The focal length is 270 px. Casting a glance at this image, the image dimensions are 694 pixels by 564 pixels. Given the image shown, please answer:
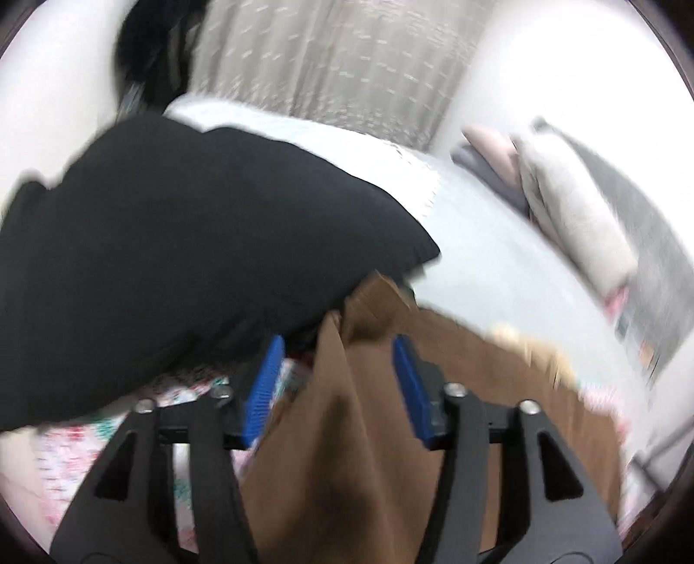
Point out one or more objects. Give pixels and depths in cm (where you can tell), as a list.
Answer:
- folded bedding [577, 225]
- patterned blanket [190, 391]
- black garment [174, 260]: 14.5 cm

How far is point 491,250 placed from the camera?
61.3cm

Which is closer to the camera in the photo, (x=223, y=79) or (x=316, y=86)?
(x=223, y=79)

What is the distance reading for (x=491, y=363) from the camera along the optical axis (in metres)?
0.222

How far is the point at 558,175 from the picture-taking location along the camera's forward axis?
0.866 m

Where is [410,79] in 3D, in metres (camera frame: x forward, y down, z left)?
(1.636, -1.534, -0.558)

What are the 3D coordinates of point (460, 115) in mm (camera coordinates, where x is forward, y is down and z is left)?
(1887, -1411, -1071)

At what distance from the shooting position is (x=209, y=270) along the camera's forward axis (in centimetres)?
15.6

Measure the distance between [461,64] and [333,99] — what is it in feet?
4.129

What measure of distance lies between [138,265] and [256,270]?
8.2cm

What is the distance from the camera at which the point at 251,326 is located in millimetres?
158

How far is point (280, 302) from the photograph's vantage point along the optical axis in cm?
17.8

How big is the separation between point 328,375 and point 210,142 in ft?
0.757

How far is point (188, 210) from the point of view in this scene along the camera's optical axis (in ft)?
0.536

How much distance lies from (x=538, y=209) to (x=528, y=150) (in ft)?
0.951

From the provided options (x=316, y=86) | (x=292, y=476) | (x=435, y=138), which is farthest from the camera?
(x=435, y=138)

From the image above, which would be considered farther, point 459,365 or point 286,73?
point 286,73

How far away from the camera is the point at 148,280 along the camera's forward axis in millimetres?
133
